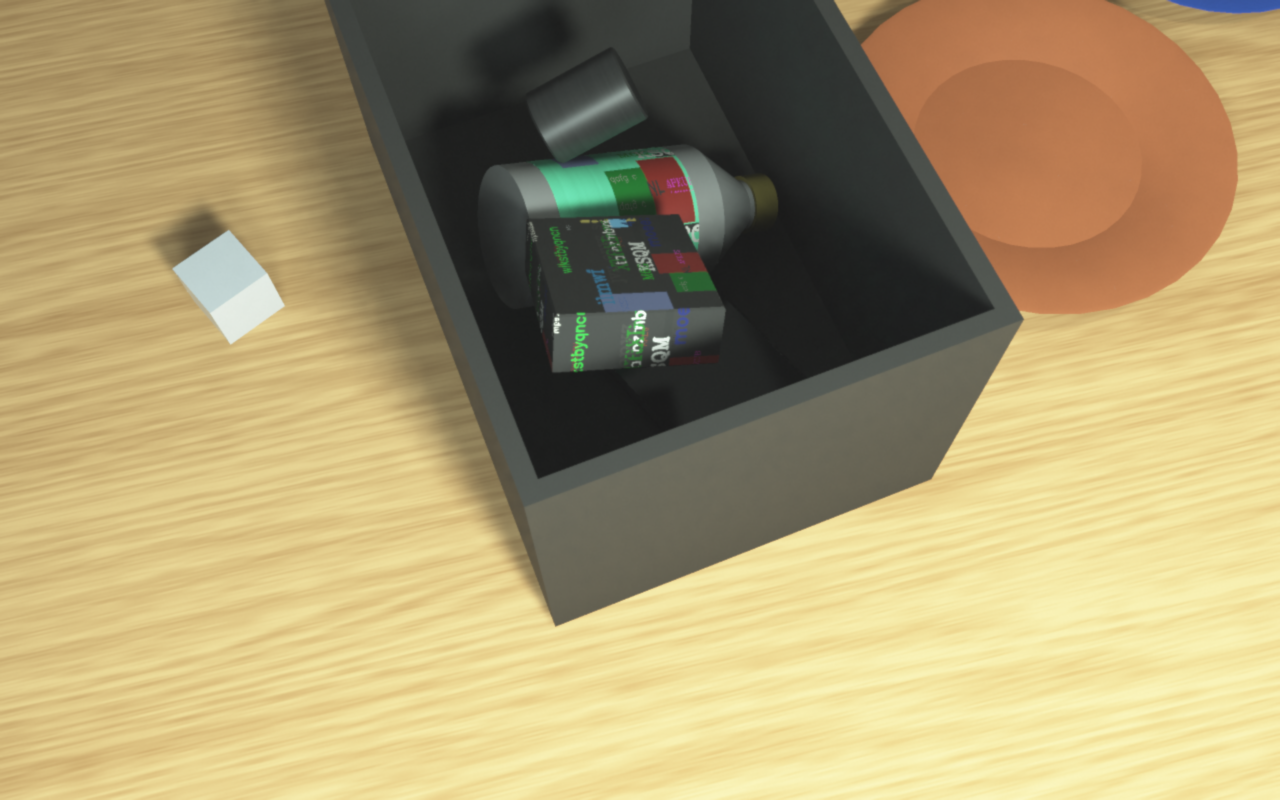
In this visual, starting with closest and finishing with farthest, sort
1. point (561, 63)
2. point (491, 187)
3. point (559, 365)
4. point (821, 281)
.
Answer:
point (559, 365) < point (491, 187) < point (821, 281) < point (561, 63)

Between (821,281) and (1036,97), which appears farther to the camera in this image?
(1036,97)

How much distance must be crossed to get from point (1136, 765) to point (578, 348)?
319mm

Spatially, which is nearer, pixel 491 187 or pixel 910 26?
pixel 491 187

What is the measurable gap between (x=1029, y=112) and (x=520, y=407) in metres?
0.336

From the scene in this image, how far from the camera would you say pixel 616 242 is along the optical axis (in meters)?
0.550

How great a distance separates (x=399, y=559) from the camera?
2.022 feet

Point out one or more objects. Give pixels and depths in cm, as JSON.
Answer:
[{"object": "plate", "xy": [1065, 142], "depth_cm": 71.1}, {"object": "cylinder", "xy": [586, 105], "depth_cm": 57.0}]

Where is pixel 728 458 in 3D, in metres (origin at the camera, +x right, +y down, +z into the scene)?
(0.034, 0.022, 0.486)

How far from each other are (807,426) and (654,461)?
2.69 inches

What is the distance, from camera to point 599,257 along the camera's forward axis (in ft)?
1.765

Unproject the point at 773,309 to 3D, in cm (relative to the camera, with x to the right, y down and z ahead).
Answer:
(7.0, -4.8, 66.9)

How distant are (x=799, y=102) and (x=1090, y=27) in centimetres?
24.0

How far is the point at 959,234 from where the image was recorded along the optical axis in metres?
0.493

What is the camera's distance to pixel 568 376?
25.72 inches

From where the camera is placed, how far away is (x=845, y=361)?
65.6 cm

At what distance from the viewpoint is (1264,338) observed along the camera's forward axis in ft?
2.179

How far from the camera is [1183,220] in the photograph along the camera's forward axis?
0.679 meters
